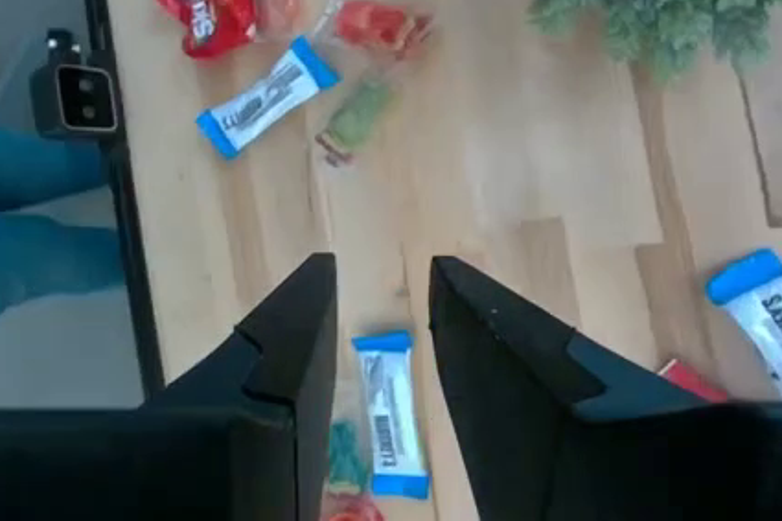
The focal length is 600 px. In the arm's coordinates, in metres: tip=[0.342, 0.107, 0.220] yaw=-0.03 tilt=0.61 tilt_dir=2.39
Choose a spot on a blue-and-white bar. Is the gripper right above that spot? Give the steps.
Blue-and-white bar: at (391, 411)
Where the gripper would land: (564, 233)
Gap right in the image ≈ -0.092 m
Gap up in the image ≈ -0.103 m
Image right, in the arm's axes = (cos(yaw), sin(yaw)) = (cos(-0.03), sin(-0.03)) = (1.000, -0.030)
Image up, in the arm's axes = (-sin(yaw), cos(yaw)) = (0.030, 1.000)
Move = gap right × image right + gap up × image up = -0.092 × (1.000, -0.030) + (-0.103) × (0.030, 1.000) = (-0.095, -0.100) m
Goal = tip + move = (0.342, 0.107) + (-0.095, -0.100) = (0.247, 0.007) m
Distance to move = √((-0.095)² + (-0.100)²) = 0.138 m
Lined up (within 0.02 m)? 0.138 ≥ 0.02, so no
